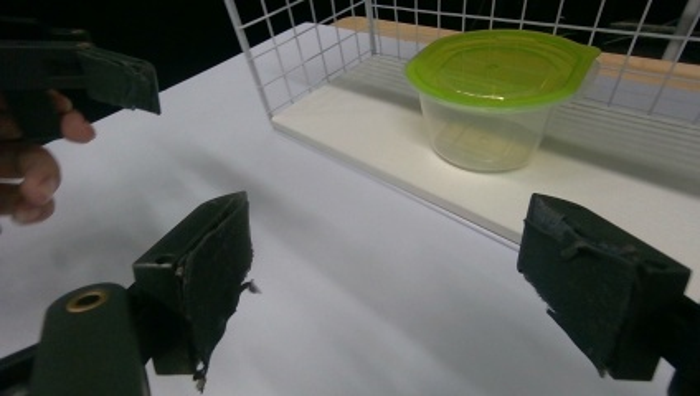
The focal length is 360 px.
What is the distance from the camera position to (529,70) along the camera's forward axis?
21.6 centimetres

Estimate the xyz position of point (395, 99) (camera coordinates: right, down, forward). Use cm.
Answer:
(4.2, -8.9, 32.8)

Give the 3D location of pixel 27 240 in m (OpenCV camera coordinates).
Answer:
(-0.258, 0.034, 0.286)

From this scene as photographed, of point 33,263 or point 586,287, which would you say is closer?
point 586,287

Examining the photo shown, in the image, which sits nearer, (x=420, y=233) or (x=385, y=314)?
(x=385, y=314)

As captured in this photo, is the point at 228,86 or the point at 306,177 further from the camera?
the point at 228,86

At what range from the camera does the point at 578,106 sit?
0.279 meters

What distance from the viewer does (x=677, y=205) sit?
0.199 meters

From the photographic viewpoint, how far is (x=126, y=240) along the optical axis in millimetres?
268

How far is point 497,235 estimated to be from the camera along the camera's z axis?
0.216m

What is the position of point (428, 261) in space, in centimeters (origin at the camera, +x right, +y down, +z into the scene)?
(4.7, 3.8, 21.5)

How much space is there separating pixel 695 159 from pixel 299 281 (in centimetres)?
25.6

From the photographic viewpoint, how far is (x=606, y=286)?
0.069 metres

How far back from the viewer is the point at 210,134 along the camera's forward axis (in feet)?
1.189

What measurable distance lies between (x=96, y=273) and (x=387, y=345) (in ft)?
0.683

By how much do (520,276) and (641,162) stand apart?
116 mm

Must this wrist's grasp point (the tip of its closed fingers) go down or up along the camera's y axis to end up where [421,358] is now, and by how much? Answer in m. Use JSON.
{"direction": "down", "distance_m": 0.072}

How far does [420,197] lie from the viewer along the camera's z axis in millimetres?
247

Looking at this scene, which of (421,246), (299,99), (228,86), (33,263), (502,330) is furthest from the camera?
(228,86)

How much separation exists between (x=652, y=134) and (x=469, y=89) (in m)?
0.143

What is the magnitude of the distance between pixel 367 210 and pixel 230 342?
11.9cm

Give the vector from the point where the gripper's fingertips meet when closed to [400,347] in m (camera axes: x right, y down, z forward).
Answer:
(0.017, 0.069, 0.069)

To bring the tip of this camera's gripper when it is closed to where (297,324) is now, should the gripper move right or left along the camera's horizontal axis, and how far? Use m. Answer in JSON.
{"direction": "left", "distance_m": 0.037}

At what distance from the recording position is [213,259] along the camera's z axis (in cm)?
6.4

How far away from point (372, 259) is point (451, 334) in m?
0.063

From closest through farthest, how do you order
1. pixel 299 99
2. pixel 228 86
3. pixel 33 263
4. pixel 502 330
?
1. pixel 502 330
2. pixel 33 263
3. pixel 299 99
4. pixel 228 86

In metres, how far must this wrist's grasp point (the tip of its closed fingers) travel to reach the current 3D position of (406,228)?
0.128
